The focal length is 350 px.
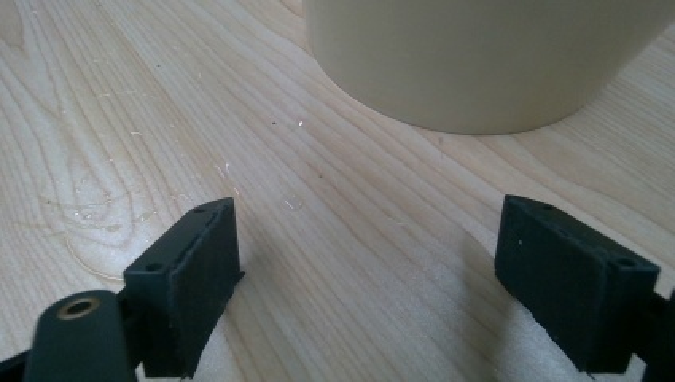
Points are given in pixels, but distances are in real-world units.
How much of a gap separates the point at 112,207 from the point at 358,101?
0.310 feet

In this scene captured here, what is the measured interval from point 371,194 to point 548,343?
64 millimetres

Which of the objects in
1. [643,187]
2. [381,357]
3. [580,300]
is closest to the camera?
[580,300]

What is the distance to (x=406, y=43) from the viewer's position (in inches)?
4.02

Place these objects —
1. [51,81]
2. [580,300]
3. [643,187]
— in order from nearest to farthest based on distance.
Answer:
1. [580,300]
2. [643,187]
3. [51,81]

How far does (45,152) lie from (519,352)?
16.8cm

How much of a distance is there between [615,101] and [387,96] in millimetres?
91

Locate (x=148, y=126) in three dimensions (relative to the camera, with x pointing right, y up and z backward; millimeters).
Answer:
(-71, 24, -130)

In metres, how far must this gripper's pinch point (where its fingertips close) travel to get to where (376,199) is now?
0.006

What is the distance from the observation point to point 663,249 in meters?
0.105

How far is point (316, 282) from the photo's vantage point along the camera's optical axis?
101 millimetres

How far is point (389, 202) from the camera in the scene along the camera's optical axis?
0.372ft

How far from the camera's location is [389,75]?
115mm

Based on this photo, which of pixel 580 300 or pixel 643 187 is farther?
pixel 643 187

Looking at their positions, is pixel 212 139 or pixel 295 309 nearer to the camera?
pixel 295 309

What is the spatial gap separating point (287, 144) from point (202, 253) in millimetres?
64

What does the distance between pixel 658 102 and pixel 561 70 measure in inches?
2.59

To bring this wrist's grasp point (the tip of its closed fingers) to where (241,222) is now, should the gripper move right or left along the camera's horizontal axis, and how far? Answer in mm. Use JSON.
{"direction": "left", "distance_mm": 39}

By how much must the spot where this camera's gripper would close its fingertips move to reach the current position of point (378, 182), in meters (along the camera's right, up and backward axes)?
(0.005, 0.009, -0.005)

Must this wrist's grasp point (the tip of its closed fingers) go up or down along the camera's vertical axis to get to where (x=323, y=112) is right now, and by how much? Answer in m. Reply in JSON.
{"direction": "up", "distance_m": 0.037}

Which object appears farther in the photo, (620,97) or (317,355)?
(620,97)

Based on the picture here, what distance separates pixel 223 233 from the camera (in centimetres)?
8.0

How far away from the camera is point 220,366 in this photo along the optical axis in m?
0.090

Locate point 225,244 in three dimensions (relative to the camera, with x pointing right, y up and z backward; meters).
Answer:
(-0.026, -0.013, -0.081)

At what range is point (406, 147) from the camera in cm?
12.4

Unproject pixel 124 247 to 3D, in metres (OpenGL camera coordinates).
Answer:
(-0.065, -0.018, -0.106)

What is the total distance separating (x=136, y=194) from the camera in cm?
11.5
